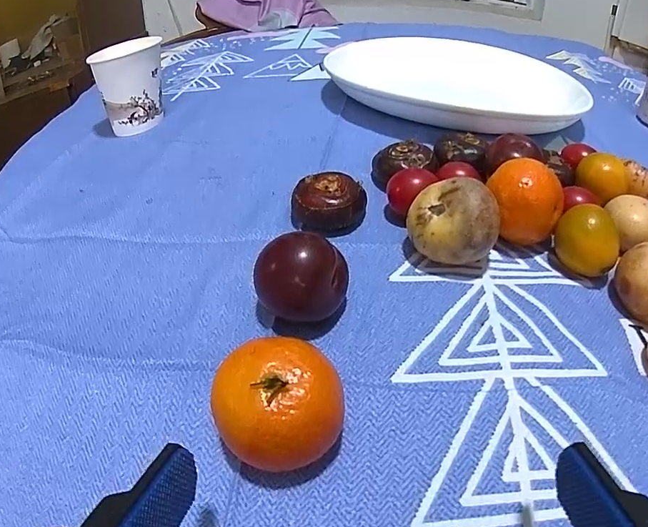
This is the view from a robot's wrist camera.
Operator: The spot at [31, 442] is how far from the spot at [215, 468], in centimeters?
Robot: 9.0
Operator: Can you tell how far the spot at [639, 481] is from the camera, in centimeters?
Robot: 11.8
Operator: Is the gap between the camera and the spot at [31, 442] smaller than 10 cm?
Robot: No
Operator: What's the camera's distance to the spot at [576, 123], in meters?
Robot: 0.373
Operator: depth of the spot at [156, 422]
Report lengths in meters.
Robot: 0.156
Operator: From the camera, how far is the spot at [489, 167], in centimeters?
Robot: 25.3
